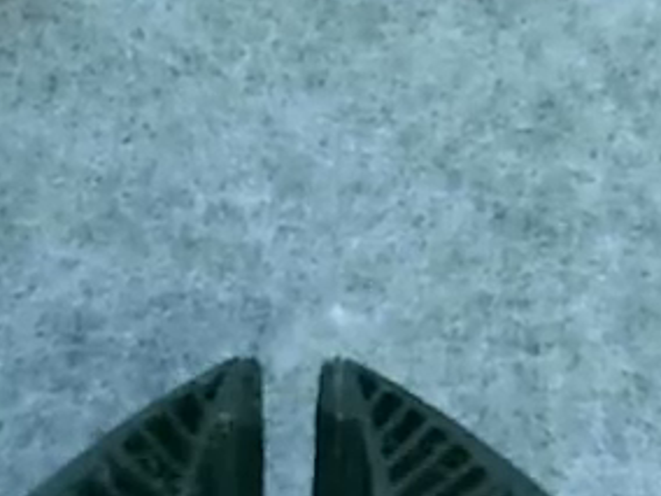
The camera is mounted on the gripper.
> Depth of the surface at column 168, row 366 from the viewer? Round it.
~5 in
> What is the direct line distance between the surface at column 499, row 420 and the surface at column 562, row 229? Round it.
~1 in
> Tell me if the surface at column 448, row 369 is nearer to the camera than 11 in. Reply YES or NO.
YES
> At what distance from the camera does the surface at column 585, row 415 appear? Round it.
~5 in
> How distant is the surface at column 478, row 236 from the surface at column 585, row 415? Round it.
~1 in
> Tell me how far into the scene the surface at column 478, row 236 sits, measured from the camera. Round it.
~6 in
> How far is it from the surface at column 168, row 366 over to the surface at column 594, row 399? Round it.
~2 in
